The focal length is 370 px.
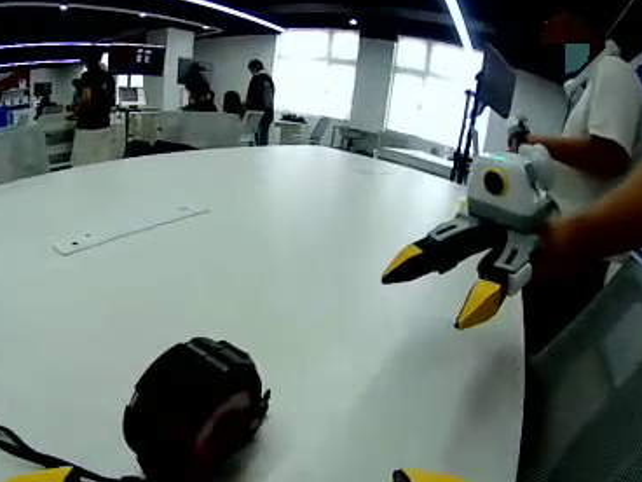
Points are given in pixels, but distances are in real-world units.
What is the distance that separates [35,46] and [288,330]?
7.535 meters

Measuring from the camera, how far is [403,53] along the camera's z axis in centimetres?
570.6

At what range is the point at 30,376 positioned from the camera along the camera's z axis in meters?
0.214

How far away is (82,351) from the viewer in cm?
25.8

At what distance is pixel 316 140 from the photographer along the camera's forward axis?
19.731ft

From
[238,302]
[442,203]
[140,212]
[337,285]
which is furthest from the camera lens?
[442,203]

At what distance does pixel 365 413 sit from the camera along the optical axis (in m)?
0.269

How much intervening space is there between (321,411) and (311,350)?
0.077 m

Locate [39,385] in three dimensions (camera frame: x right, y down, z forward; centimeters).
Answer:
(-21.9, 10.6, 20.9)

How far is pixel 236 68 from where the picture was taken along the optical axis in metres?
6.873

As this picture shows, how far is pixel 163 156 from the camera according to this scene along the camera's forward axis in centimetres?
118.1

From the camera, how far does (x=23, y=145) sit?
797 millimetres

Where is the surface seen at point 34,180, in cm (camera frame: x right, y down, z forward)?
(-75.1, -20.2, 76.5)

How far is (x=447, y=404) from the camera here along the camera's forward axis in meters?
0.295

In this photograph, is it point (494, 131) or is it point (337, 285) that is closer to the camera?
point (337, 285)

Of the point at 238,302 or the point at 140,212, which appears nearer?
the point at 238,302

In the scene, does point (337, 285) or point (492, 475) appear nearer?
point (492, 475)

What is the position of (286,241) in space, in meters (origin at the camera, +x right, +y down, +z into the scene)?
(-0.054, 0.001, 0.581)

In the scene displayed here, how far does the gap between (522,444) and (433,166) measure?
129.52 inches

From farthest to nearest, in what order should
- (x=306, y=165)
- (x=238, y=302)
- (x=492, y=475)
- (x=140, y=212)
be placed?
(x=306, y=165) → (x=140, y=212) → (x=238, y=302) → (x=492, y=475)

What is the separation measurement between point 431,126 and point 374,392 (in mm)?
6005

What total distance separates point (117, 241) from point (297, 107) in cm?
670.5

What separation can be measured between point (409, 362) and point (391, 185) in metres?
1.027
